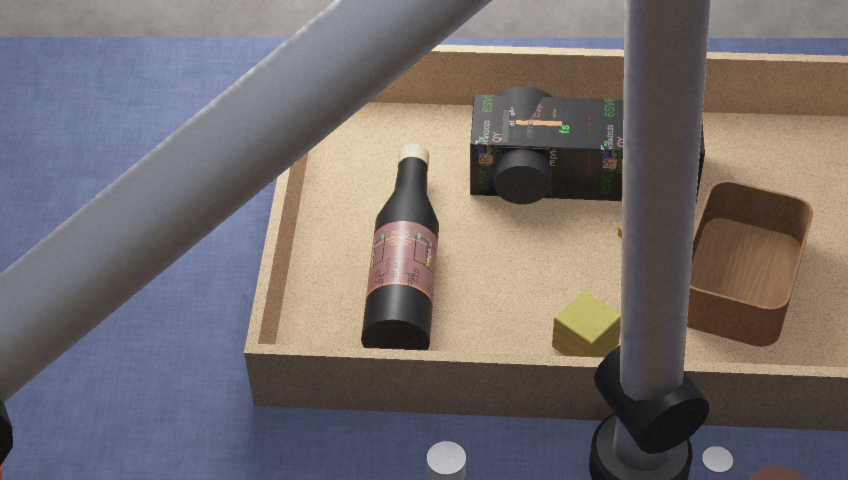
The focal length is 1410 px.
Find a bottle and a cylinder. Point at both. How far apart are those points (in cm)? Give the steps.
Bottle: at (403, 261), depth ≈ 125.2 cm
Cylinder: at (446, 462), depth ≈ 115.8 cm
Gap in the image plane ≈ 16.7 cm
Depth gap = 125.2 - 115.8 = 9.4 cm
Distance = sqrt(gap in the image plane^2 + depth gap^2) = sqrt(16.7^2 + 9.4^2) = 19.2 cm
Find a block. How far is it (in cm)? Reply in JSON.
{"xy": [586, 328], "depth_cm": 121.9}
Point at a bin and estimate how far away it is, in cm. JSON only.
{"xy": [746, 261], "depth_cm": 131.9}
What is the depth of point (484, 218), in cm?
136.7
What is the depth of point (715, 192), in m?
1.326
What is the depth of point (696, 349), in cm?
125.5
